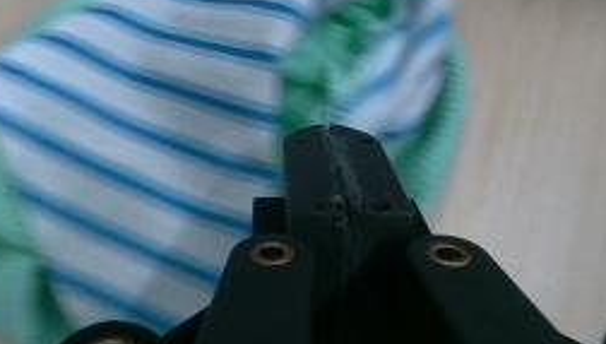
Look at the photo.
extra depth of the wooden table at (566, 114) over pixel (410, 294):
5.0 inches.
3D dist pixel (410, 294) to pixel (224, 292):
1.0 inches.
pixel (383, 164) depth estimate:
3.6 inches.
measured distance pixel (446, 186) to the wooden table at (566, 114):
2.5 inches.
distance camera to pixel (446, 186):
6.9 inches.
